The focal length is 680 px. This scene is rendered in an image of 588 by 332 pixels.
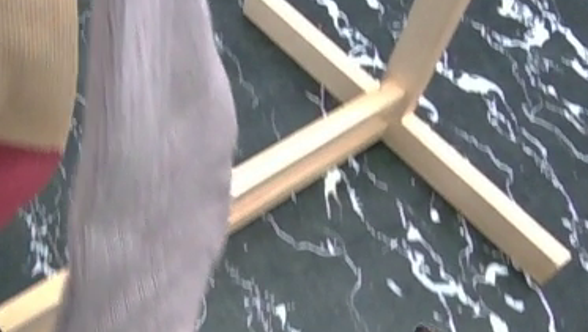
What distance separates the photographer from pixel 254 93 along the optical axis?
0.455 metres

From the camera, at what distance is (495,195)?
1.336ft

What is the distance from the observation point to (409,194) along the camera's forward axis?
42.7 cm

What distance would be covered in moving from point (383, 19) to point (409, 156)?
132 millimetres

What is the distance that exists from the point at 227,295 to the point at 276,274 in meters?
0.031

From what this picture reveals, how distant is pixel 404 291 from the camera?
383mm

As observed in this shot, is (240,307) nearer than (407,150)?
Yes

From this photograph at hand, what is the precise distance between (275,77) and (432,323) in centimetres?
19.3

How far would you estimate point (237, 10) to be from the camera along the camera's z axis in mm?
502

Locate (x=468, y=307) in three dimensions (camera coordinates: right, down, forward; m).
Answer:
(0.097, 0.080, 0.385)

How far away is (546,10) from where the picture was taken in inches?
22.20

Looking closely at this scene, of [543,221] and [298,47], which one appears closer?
[543,221]

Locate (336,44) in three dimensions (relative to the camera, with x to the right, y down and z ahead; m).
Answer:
(0.028, -0.083, 0.498)

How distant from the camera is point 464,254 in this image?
40.7 cm

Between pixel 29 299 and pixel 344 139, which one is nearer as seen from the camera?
pixel 29 299

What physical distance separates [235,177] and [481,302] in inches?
6.15

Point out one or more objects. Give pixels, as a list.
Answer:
- grey sock (142, 156)

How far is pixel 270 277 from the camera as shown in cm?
37.2
